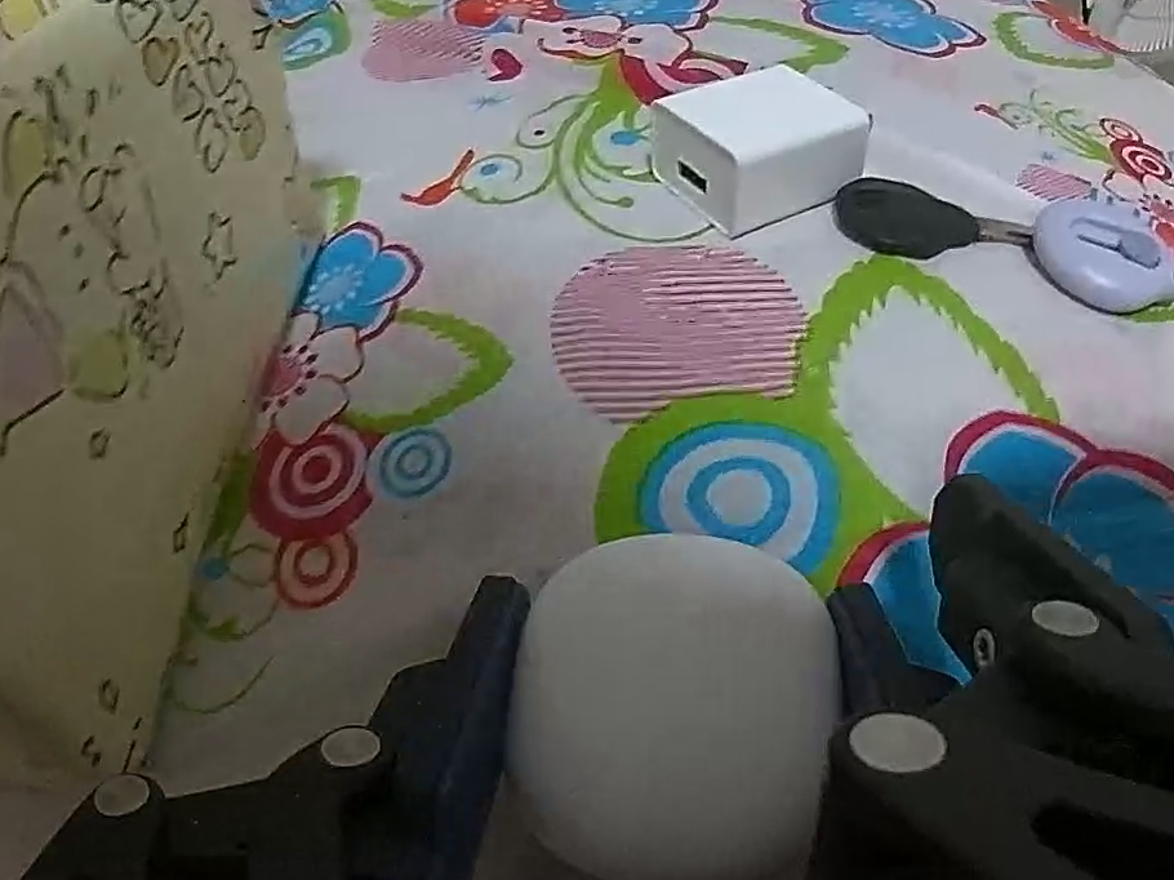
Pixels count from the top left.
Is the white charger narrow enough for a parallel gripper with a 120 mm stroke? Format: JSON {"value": true}
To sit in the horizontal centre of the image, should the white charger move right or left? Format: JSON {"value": "left"}
